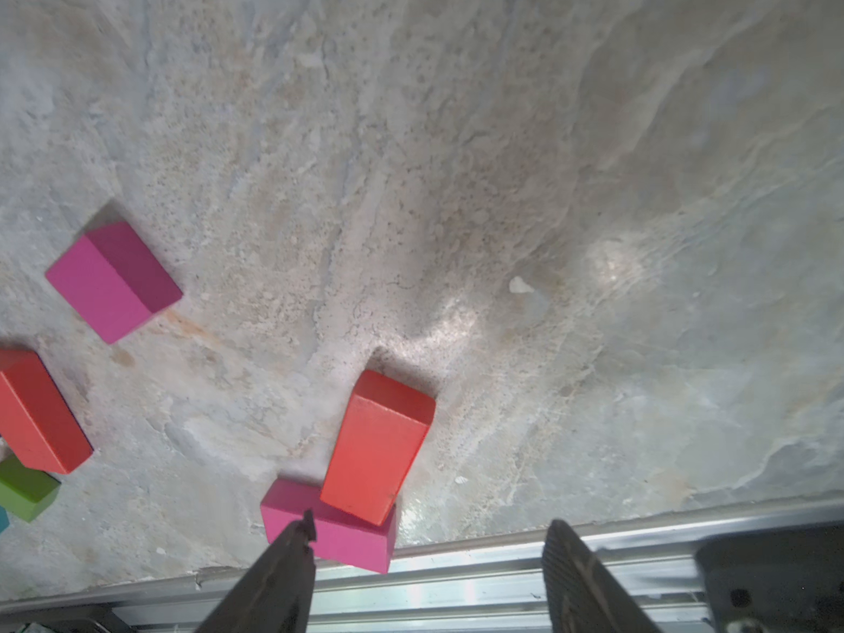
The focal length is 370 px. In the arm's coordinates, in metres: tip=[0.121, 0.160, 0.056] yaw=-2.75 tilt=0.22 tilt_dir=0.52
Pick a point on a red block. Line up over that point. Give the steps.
Red block: at (389, 414)
Where the gripper would land: (457, 407)
Gap right in the picture ≈ -0.022 m
Gap up in the picture ≈ 0.004 m
Picture right, in the arm's axes = (cos(yaw), sin(yaw)) = (cos(-2.75), sin(-2.75)) = (-0.924, -0.382)
Picture up, in the arm's axes = (-sin(yaw), cos(yaw)) = (0.382, -0.924)
Move = gap right × picture right + gap up × picture up = -0.022 × (-0.924, -0.382) + 0.004 × (0.382, -0.924) = (0.022, 0.005) m
Goal = tip + move = (0.121, 0.160) + (0.022, 0.005) = (0.143, 0.165) m
Distance to move = √(0.022² + 0.005²) = 0.023 m
Lined up already (within 0.02 m)? 0.023 ≥ 0.02, so no
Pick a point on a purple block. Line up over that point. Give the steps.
Purple block: at (110, 276)
Where the gripper would land: (457, 407)
Gap right in the picture ≈ -0.117 m
Gap up in the picture ≈ 0.044 m
Picture right, in the arm's axes = (cos(yaw), sin(yaw)) = (cos(-2.75), sin(-2.75)) = (-0.924, -0.382)
Picture up, in the arm's axes = (-sin(yaw), cos(yaw)) = (0.382, -0.924)
Move = gap right × picture right + gap up × picture up = -0.117 × (-0.924, -0.382) + 0.044 × (0.382, -0.924) = (0.125, 0.004) m
Goal = tip + move = (0.121, 0.160) + (0.125, 0.004) = (0.246, 0.164) m
Distance to move = √(0.125² + 0.004²) = 0.125 m
Lined up already (within 0.02 m)? 0.125 ≥ 0.02, so no
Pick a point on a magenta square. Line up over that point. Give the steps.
Magenta square: at (356, 543)
Where the gripper would land: (457, 407)
Gap right in the picture ≈ -0.039 m
Gap up in the picture ≈ -0.066 m
Picture right, in the arm's axes = (cos(yaw), sin(yaw)) = (cos(-2.75), sin(-2.75)) = (-0.924, -0.382)
Picture up, in the arm's axes = (-sin(yaw), cos(yaw)) = (0.382, -0.924)
Move = gap right × picture right + gap up × picture up = -0.039 × (-0.924, -0.382) + (-0.066) × (0.382, -0.924) = (0.011, 0.076) m
Goal = tip + move = (0.121, 0.160) + (0.011, 0.076) = (0.132, 0.236) m
Distance to move = √(0.011² + 0.076²) = 0.077 m
Lined up already (within 0.02 m)? 0.077 ≥ 0.02, so no
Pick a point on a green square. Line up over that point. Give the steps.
Green square: at (24, 489)
Where the gripper would land: (457, 407)
Gap right in the picture ≈ -0.246 m
Gap up in the picture ≈ -0.089 m
Picture right, in the arm's axes = (cos(yaw), sin(yaw)) = (cos(-2.75), sin(-2.75)) = (-0.924, -0.382)
Picture up, in the arm's axes = (-sin(yaw), cos(yaw)) = (0.382, -0.924)
Move = gap right × picture right + gap up × picture up = -0.246 × (-0.924, -0.382) + (-0.089) × (0.382, -0.924) = (0.193, 0.176) m
Goal = tip + move = (0.121, 0.160) + (0.193, 0.176) = (0.314, 0.336) m
Distance to move = √(0.193² + 0.176²) = 0.261 m
Lined up already (within 0.02 m)? 0.261 ≥ 0.02, so no
